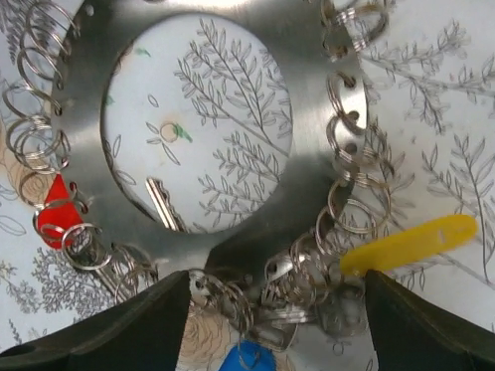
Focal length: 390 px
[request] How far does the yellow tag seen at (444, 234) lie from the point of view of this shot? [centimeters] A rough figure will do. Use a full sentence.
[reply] Looking through the camera, the yellow tag seen at (444, 234) is about 14cm away.
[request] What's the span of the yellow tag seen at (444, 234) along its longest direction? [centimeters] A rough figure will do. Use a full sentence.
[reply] The span of the yellow tag seen at (444, 234) along its longest direction is 5cm.
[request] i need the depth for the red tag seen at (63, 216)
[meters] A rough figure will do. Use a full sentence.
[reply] Along the camera's viewing axis, the red tag seen at (63, 216) is 0.19m out.
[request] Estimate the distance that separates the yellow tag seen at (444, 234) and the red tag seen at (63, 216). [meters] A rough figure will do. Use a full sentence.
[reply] The real-world distance between the yellow tag seen at (444, 234) and the red tag seen at (63, 216) is approximately 0.17m.
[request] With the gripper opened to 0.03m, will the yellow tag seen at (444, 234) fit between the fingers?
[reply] Yes
